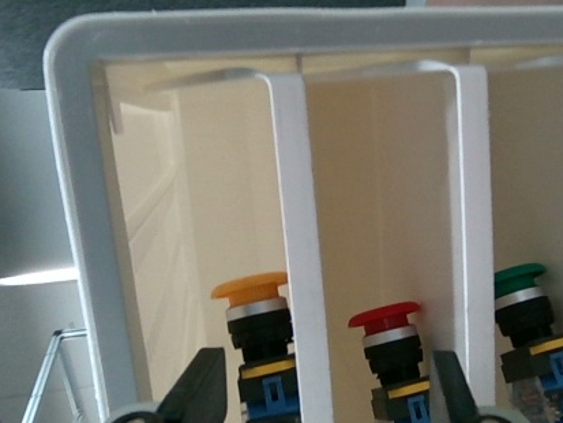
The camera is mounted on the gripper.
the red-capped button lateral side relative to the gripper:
right
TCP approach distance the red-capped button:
9.9 cm
